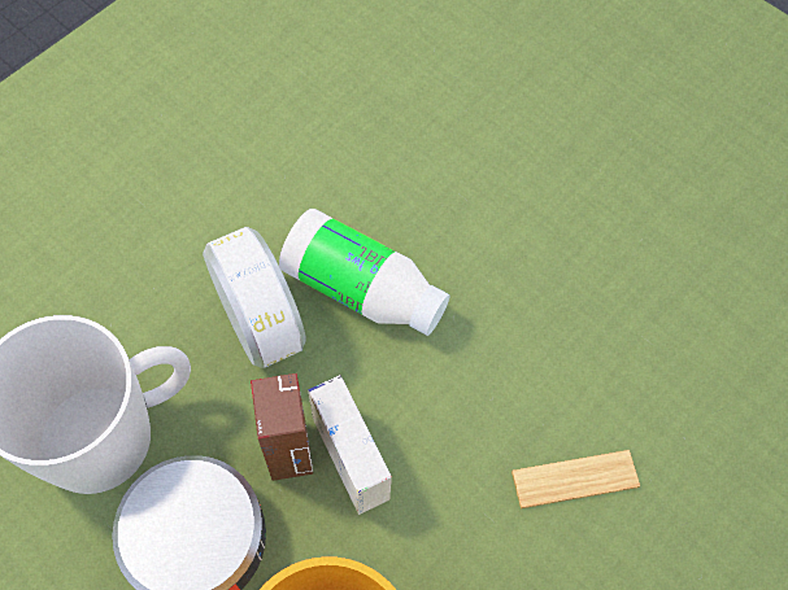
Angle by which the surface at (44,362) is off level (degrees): 85
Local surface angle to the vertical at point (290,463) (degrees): 0
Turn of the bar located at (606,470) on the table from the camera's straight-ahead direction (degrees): 76
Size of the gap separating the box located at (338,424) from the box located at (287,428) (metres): 0.005
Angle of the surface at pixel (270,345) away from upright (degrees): 18
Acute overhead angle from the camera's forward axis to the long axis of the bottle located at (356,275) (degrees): 63
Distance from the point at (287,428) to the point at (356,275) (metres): 0.128
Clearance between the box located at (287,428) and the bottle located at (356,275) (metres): 0.076
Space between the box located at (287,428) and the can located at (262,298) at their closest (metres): 0.028
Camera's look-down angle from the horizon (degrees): 64
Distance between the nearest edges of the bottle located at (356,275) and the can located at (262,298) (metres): 0.008
